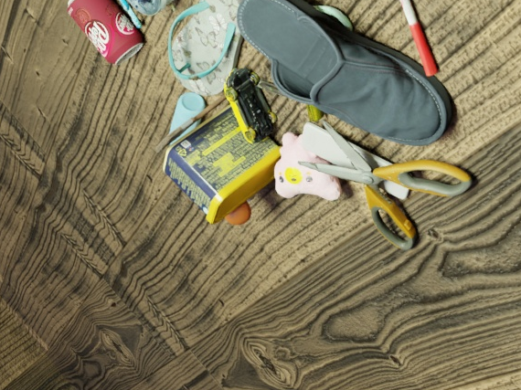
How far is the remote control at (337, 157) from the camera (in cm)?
101.5
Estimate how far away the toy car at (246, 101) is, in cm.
109.6
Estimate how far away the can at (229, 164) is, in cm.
113.2
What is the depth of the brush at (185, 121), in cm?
110.6
